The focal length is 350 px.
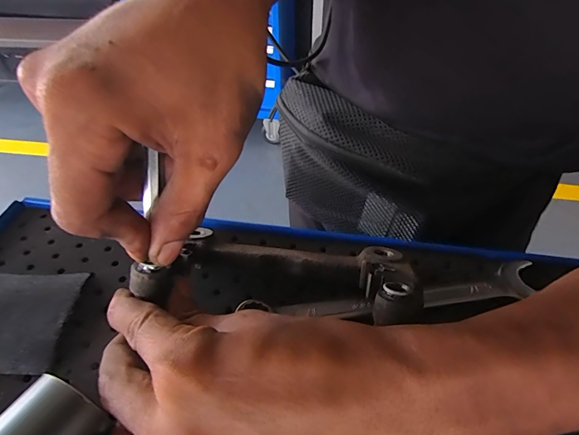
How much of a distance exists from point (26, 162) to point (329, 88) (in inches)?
80.64

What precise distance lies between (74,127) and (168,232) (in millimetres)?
67

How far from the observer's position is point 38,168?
182.1 cm

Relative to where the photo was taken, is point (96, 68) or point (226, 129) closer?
point (96, 68)

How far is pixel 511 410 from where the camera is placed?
14.3 cm

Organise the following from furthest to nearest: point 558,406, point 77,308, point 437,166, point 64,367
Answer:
point 437,166 → point 77,308 → point 64,367 → point 558,406

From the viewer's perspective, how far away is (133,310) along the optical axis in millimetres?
179

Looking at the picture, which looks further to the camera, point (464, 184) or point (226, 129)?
point (464, 184)

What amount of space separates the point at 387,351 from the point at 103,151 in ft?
0.444

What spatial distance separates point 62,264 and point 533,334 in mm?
286

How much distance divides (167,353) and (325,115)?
0.258 meters

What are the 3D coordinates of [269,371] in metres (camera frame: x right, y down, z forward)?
(-0.007, 0.058, 0.133)

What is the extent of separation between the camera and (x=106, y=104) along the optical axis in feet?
0.410

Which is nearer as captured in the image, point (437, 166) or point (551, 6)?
point (551, 6)

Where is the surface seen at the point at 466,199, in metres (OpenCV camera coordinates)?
(0.167, -0.017, 0.332)

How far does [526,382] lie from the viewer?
0.141 m

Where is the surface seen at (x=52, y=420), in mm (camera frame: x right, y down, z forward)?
(-104, 89, 157)

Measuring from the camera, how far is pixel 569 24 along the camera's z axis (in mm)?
163

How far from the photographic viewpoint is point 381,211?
35.3cm

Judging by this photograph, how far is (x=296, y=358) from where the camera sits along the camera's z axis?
13.6cm

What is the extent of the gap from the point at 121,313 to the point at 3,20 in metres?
2.463

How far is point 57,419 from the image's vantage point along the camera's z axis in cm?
15.8

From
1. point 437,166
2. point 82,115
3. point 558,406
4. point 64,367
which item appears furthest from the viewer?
point 437,166
